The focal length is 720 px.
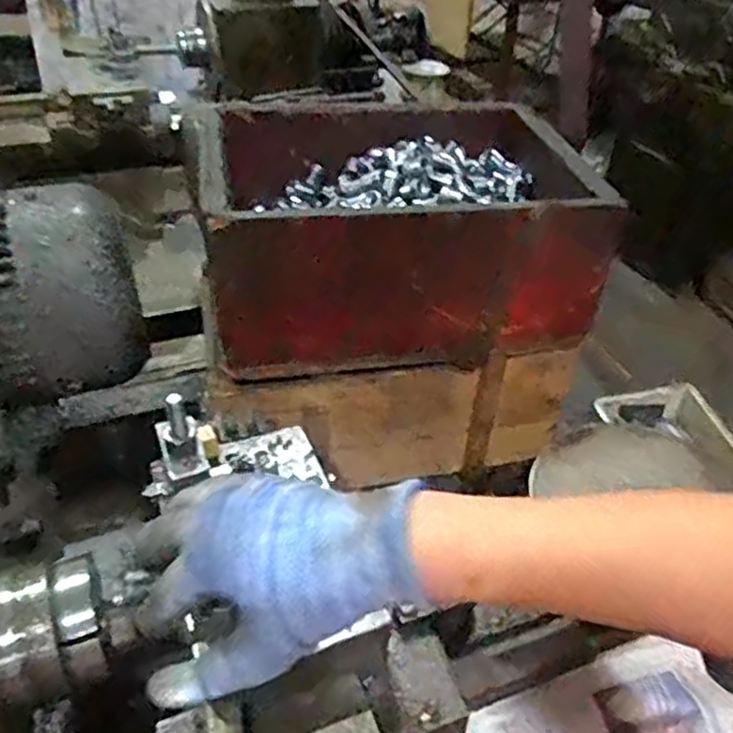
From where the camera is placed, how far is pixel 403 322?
2.093 feet

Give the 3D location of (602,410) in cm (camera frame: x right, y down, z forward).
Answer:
(27.5, 5.1, 82.7)

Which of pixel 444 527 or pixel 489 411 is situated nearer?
pixel 444 527

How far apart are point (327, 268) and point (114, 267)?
0.19 meters

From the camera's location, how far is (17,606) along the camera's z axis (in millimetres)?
369

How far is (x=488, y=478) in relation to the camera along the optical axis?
0.80 meters

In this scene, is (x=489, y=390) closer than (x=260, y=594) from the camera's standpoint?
No

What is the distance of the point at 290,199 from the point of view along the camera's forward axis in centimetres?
73.6

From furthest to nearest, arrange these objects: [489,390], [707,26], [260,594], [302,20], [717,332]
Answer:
[717,332] > [707,26] > [302,20] > [489,390] > [260,594]

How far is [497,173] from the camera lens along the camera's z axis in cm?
74.4

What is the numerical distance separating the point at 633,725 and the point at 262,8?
3.863 feet

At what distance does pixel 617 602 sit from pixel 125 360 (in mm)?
482

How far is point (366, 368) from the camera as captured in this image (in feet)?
2.16

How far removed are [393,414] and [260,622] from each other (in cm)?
41.0

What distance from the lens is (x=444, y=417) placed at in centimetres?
73.0

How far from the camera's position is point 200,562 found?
316mm

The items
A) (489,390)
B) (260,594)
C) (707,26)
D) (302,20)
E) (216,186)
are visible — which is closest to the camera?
(260,594)

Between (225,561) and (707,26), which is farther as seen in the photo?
(707,26)

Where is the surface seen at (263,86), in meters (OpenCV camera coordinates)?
(-0.172, -0.468, 1.210)

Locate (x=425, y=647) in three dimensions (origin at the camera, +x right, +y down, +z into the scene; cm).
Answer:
(3.9, 18.7, 47.7)

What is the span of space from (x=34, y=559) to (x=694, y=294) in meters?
2.35

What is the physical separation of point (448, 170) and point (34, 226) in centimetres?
37.9

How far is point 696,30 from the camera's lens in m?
2.12
